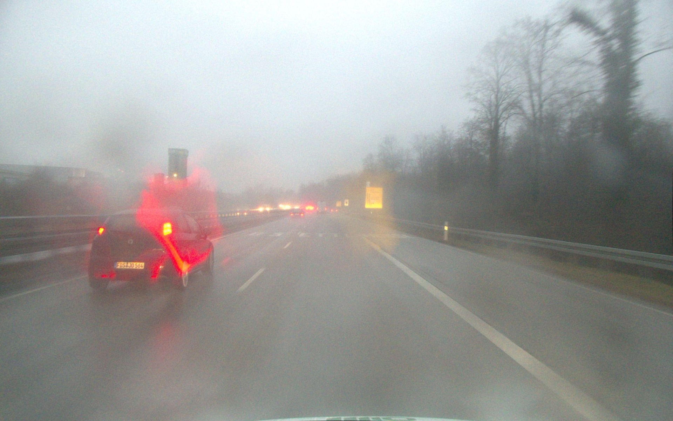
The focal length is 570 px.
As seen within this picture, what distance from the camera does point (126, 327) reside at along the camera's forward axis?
7.39 metres

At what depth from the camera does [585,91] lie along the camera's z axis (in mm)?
28859

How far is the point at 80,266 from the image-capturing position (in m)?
8.30

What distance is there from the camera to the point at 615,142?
28698mm

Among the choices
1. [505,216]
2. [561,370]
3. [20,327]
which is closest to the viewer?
[561,370]

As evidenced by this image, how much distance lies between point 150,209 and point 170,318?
1.75 metres

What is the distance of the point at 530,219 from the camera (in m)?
33.0

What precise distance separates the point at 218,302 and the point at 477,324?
4.09 metres

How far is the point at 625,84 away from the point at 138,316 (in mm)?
27306

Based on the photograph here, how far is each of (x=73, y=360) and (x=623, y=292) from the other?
984 centimetres

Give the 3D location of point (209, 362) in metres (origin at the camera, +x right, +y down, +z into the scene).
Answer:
(-1.33, 1.49, 5.69)

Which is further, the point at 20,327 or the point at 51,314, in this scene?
the point at 51,314

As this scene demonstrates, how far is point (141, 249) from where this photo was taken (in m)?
8.53

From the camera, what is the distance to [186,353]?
600 centimetres

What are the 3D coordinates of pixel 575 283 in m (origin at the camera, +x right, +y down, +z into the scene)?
(5.10, 1.60, 12.38)

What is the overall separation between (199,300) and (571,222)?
21.1 m

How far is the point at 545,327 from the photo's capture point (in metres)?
7.55

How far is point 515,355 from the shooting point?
6.07 metres

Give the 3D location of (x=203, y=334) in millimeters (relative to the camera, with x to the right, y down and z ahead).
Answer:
(-1691, 1480, 6905)

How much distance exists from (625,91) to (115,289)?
2716cm

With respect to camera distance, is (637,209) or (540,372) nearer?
(540,372)

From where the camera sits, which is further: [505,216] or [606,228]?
[505,216]

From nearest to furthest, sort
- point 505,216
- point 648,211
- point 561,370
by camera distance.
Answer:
point 561,370 < point 648,211 < point 505,216
